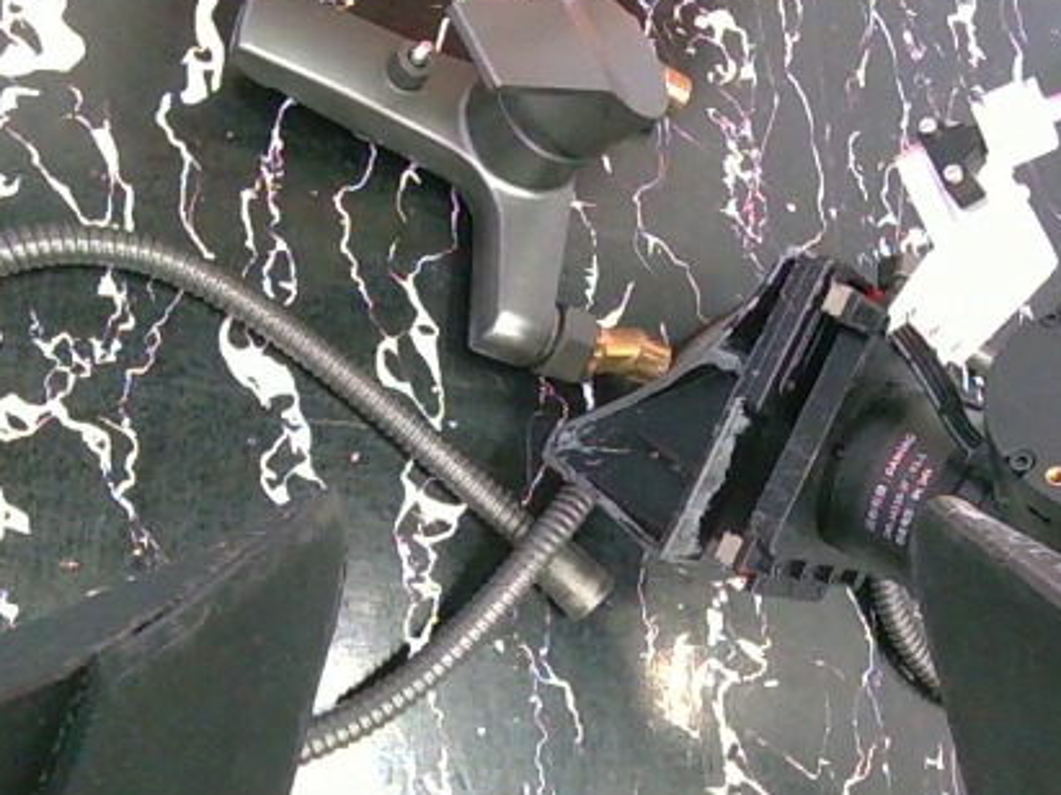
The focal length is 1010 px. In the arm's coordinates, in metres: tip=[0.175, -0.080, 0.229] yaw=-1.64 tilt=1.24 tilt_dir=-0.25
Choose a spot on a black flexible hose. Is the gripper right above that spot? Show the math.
Black flexible hose: pixel (60, 243)
Going straight down, the gripper lands at: (315, 629)
Offset right in the picture ≈ -0.095 m
Offset up in the picture ≈ 0.113 m
Picture right, in the arm's axes = (cos(yaw), sin(yaw)) = (cos(-1.64), sin(-1.64)) = (-0.069, -0.998)
Picture up, in the arm's axes = (-sin(yaw), cos(yaw)) = (0.998, -0.069)
Move = offset right × picture right + offset up × picture up = -0.095 × (-0.069, -0.998) + 0.113 × (0.998, -0.069) = (0.119, 0.087) m
Target = tip + move = (0.175, -0.080) + (0.119, 0.087) = (0.294, 0.007) m
Length of the move = √(0.119² + 0.087²) = 0.147 m
Lined up (within 0.02 m)? 0.147 ≥ 0.02, so no
